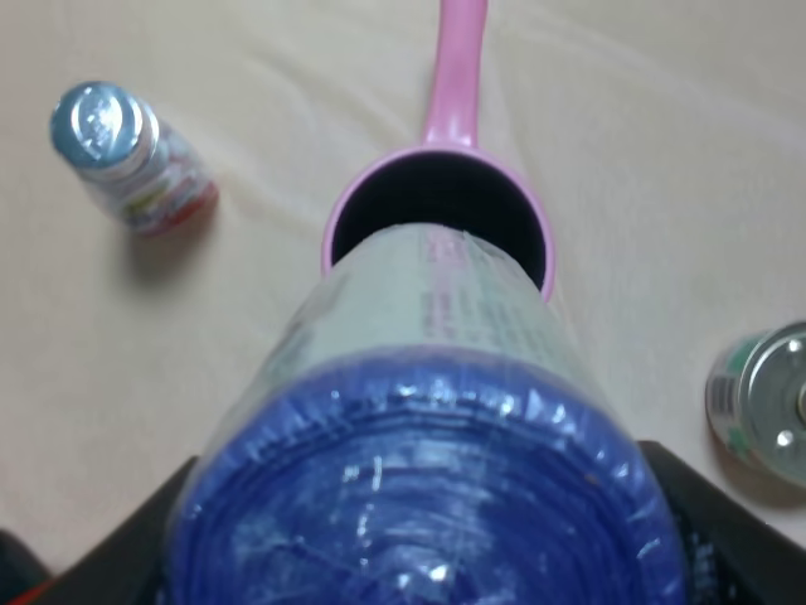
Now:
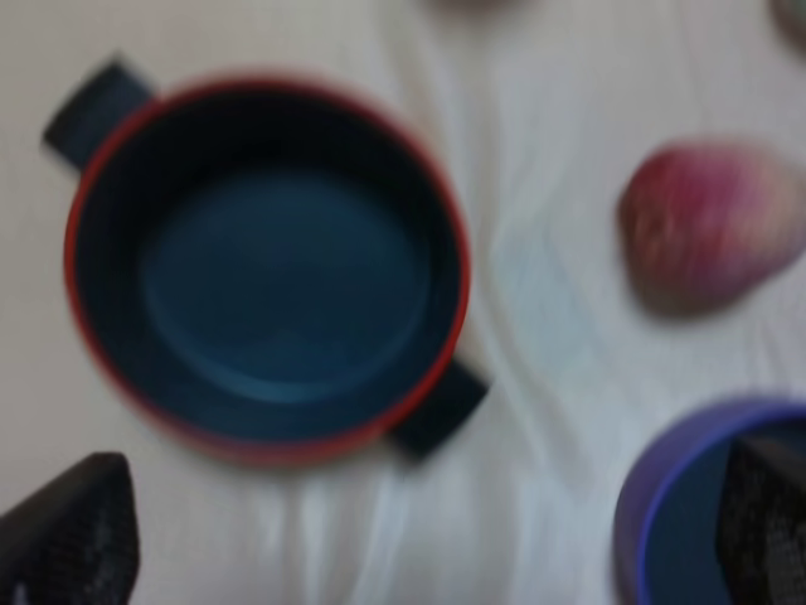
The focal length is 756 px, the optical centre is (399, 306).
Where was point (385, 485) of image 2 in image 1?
out of view
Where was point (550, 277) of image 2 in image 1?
out of view
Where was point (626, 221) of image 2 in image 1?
out of view
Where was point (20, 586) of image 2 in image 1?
on the gripper
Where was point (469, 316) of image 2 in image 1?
out of view
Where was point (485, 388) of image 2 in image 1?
out of view
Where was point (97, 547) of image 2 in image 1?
on the gripper
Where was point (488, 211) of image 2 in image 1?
out of view
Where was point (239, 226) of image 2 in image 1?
out of view
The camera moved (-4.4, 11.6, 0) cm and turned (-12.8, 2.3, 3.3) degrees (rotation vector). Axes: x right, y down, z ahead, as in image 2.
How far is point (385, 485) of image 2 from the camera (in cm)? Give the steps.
Same point in image 1: out of view, so can't triangulate
Estimated depth ≈ 34.9 cm
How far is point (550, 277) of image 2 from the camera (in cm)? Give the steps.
Same point in image 1: out of view, so can't triangulate
Estimated depth ≈ 34.4 cm
